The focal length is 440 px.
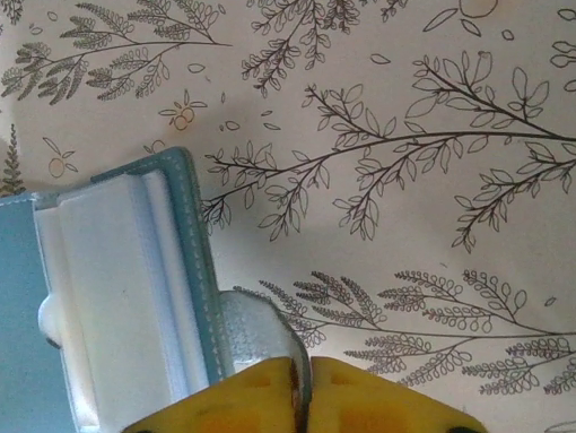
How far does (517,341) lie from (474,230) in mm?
31

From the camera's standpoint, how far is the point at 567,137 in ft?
0.344

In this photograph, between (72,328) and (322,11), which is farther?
(72,328)

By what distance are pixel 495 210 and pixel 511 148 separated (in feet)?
0.053

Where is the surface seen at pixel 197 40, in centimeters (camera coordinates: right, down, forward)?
(-3.0, -5.8, 14.4)

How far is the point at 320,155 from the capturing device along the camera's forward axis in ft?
0.430

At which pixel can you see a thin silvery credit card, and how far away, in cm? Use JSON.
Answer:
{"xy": [116, 293], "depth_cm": 13.7}

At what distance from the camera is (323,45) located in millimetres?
127

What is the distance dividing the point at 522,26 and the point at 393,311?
0.082m

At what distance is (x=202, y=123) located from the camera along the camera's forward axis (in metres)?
0.146

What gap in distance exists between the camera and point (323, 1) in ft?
0.412

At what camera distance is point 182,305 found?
0.400ft

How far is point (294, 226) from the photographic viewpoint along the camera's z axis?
13.7 cm

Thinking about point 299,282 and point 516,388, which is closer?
point 516,388

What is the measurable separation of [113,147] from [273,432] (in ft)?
0.428

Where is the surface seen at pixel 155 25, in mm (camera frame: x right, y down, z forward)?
(-45, -65, 150)

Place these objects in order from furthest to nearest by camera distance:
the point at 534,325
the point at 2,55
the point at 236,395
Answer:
the point at 2,55
the point at 534,325
the point at 236,395

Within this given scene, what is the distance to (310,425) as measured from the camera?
65mm
